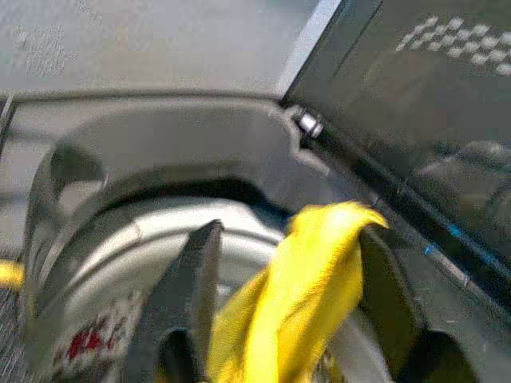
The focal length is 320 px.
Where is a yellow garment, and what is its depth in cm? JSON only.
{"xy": [274, 329], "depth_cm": 10.1}
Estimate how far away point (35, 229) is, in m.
0.181
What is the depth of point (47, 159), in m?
0.198
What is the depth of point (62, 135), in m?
0.211
